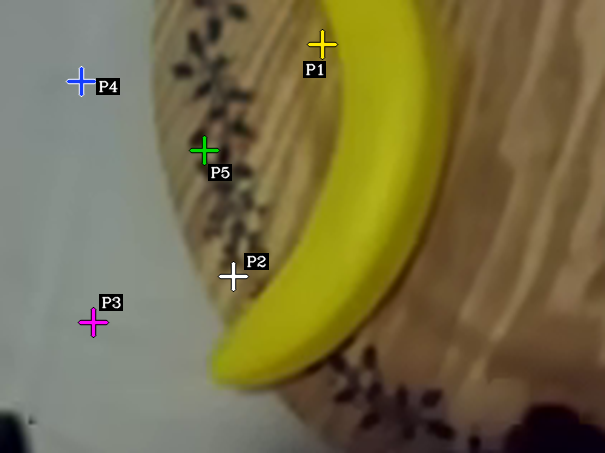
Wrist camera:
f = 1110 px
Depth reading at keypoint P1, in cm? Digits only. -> 37.2
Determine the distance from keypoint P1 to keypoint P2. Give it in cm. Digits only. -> 8.4
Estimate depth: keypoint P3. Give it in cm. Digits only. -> 40.1
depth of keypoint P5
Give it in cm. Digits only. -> 37.8
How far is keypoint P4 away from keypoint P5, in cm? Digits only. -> 6.2
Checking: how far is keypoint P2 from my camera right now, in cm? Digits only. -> 37.3
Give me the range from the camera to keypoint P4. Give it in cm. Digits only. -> 40.4
